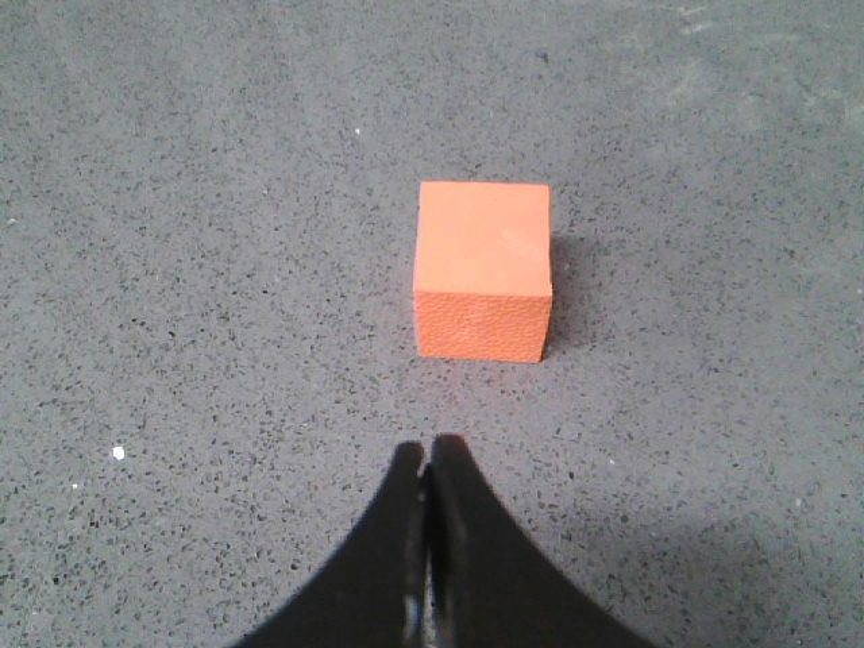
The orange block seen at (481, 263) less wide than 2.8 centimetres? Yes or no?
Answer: no
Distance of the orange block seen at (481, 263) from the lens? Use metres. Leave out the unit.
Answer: 0.280
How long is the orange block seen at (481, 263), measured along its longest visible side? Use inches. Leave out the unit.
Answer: 3.2
